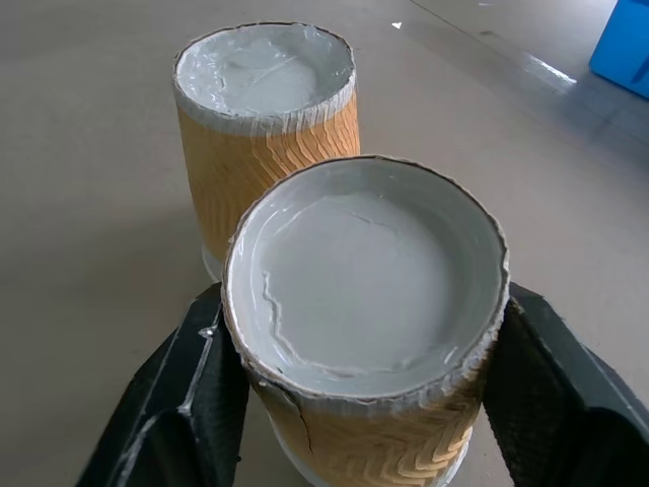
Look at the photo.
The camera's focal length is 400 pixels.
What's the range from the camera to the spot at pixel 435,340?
The camera is 72 mm from the spot at pixel 435,340.

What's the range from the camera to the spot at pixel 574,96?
The camera is 254 mm from the spot at pixel 574,96.

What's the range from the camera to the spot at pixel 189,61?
The camera is 122 mm from the spot at pixel 189,61.

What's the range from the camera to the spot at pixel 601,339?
The camera is 158 mm from the spot at pixel 601,339.

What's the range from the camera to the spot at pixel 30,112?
The camera is 242 mm from the spot at pixel 30,112.

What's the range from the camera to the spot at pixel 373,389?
The camera is 66 mm from the spot at pixel 373,389.

